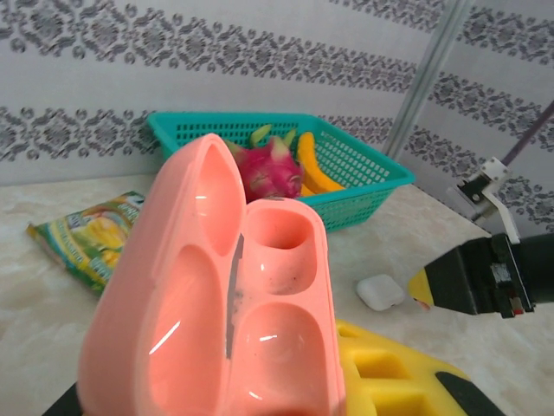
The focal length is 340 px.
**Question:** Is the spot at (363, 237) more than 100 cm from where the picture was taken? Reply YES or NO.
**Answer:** NO

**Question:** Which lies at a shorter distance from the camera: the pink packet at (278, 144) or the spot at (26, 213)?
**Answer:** I can't tell, because I don't see any pink packet.

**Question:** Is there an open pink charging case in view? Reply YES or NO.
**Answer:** YES

